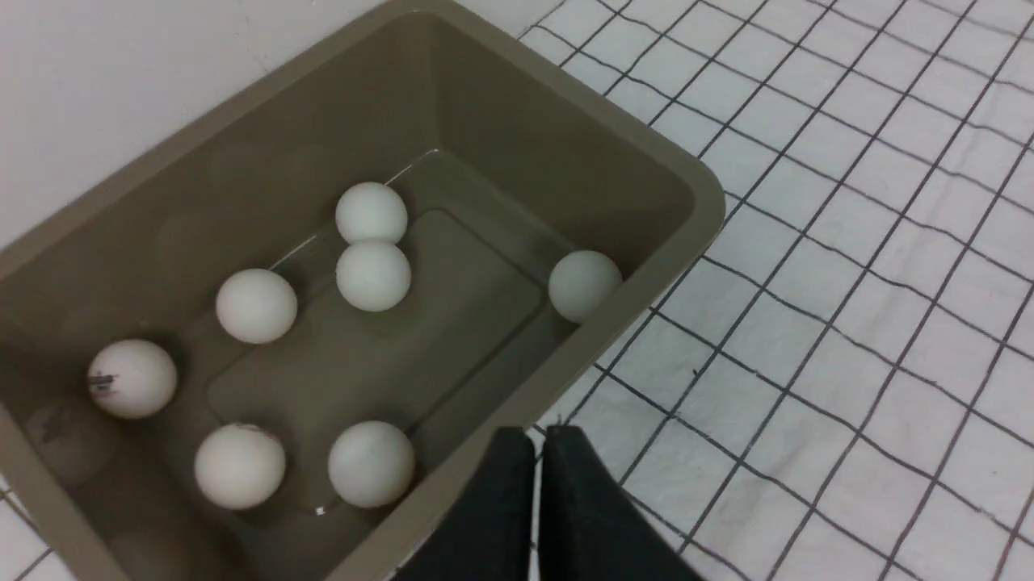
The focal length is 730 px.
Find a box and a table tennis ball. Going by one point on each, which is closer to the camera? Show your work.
Box: at (418, 106), depth ≈ 44.4 cm
Table tennis ball: at (371, 465), depth ≈ 32.7 cm
Comparison: 32.7 < 44.4
Answer: table tennis ball
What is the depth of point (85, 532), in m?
0.26
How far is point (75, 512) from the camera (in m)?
0.27
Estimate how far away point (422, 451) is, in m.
0.37
